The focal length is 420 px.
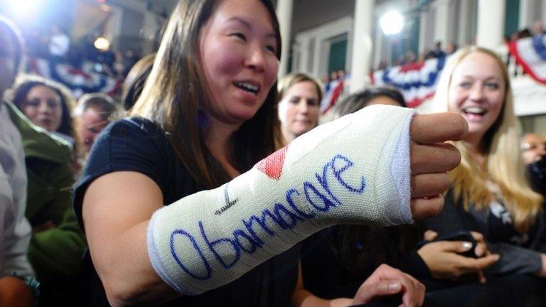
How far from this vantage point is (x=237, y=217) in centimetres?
51

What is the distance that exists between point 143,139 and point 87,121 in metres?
1.69

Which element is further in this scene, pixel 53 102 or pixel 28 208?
pixel 53 102

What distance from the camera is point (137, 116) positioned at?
71 centimetres

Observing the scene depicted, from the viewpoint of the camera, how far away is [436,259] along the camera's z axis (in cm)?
93

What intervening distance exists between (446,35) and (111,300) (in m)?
9.18

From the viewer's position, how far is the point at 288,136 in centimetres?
219

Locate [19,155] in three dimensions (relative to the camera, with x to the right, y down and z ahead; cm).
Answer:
(-52, 1, 86)

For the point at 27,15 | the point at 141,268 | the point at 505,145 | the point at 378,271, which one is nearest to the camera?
the point at 141,268

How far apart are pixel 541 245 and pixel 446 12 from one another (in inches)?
328

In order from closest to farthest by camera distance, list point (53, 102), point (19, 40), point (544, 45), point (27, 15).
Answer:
1. point (19, 40)
2. point (53, 102)
3. point (544, 45)
4. point (27, 15)

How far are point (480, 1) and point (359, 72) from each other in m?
2.15

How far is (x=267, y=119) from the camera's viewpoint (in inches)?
38.6

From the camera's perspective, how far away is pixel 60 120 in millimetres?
2051

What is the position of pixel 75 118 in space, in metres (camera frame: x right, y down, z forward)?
(-1.03, -0.18, 2.16)

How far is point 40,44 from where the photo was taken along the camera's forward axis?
22.4ft

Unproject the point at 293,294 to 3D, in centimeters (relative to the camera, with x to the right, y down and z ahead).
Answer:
(5, 31, 90)

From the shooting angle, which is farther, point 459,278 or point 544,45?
point 544,45

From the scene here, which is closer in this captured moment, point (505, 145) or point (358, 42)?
point (505, 145)

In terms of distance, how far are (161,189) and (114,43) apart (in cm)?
1003

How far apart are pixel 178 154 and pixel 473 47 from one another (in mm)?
1242

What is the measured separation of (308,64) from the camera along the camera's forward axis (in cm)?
1165

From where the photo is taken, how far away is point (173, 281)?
0.51 meters
